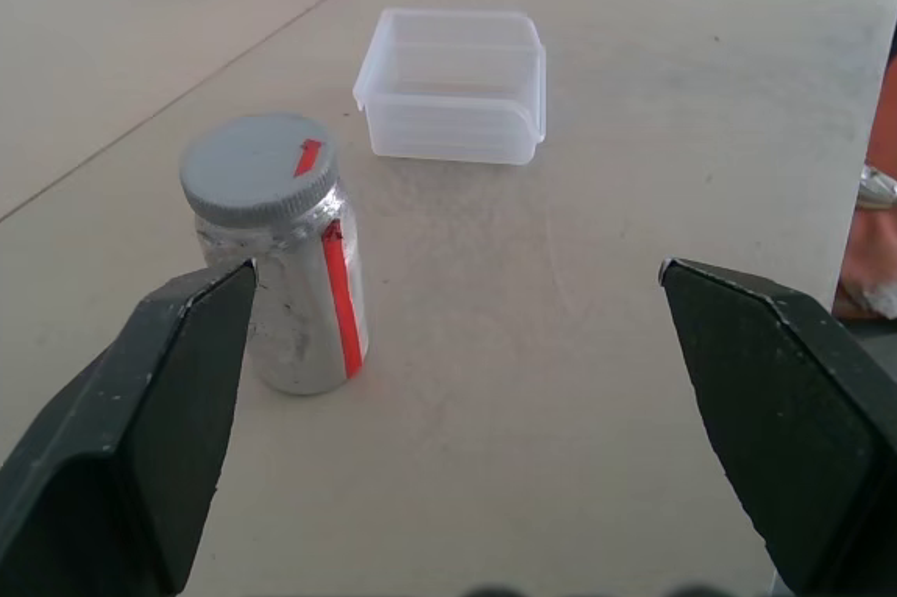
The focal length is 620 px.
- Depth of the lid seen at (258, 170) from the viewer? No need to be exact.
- Approximately 18 cm.
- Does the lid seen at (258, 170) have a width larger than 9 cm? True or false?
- False.
